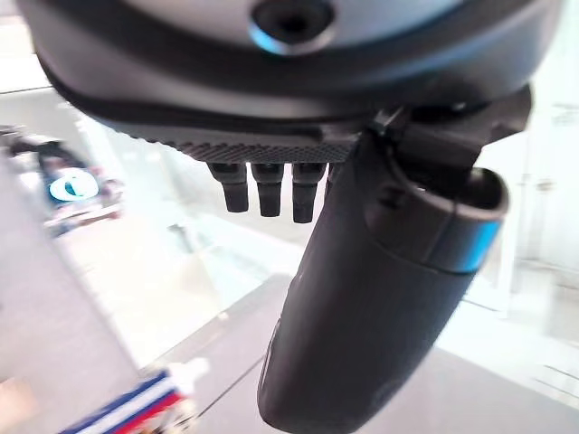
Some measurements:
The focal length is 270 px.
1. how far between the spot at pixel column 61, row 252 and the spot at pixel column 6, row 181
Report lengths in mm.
144 mm
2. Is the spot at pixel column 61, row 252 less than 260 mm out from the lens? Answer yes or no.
No
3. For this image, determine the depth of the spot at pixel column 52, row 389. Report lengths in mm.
531 mm
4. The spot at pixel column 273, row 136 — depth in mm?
53 mm
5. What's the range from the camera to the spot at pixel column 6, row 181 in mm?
434 mm
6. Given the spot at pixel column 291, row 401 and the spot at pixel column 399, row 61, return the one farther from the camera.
The spot at pixel column 291, row 401
